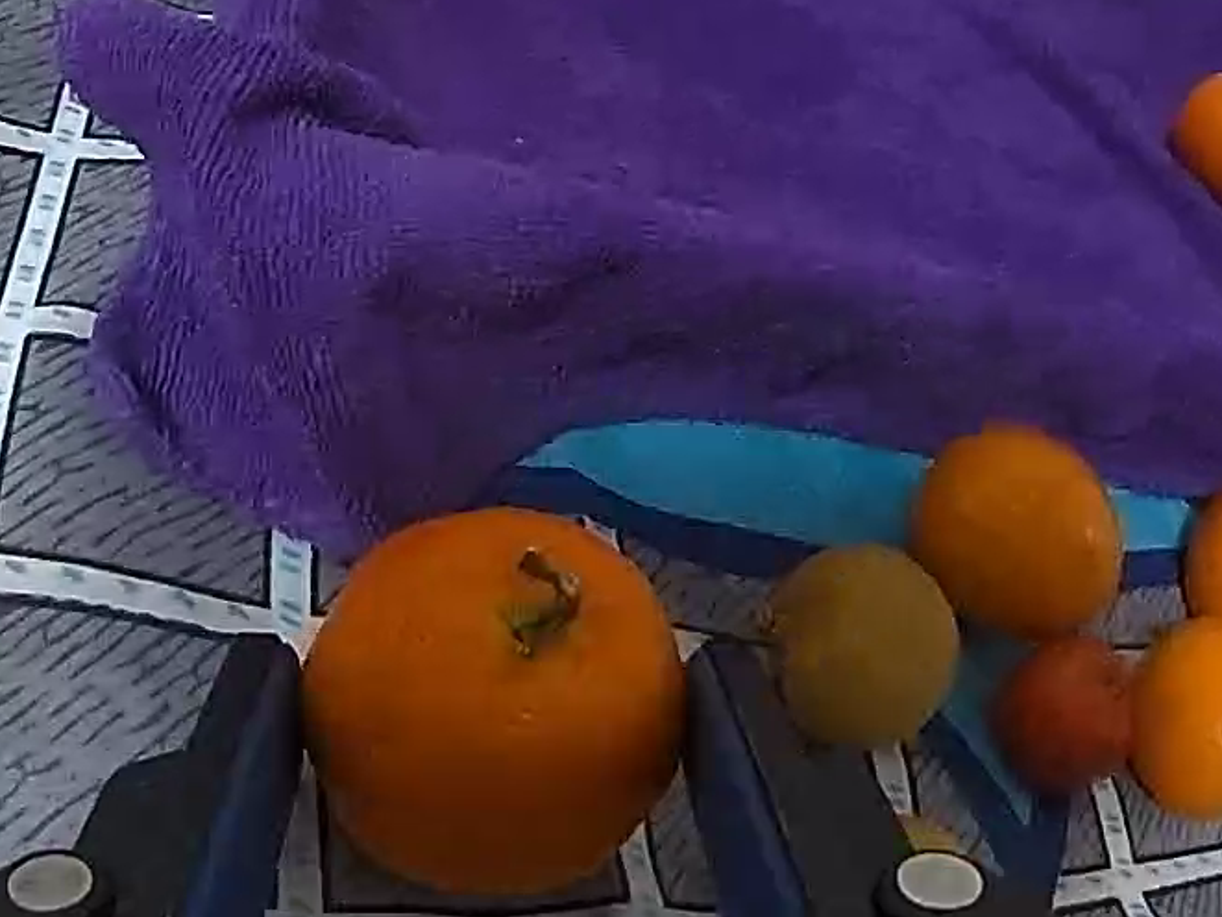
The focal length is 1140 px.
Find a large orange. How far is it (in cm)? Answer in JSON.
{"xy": [492, 675], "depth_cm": 10.2}
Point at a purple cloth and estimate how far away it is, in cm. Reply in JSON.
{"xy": [832, 158], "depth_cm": 22.2}
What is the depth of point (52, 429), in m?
0.14
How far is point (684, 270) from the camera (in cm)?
14.5
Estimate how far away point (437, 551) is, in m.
0.11
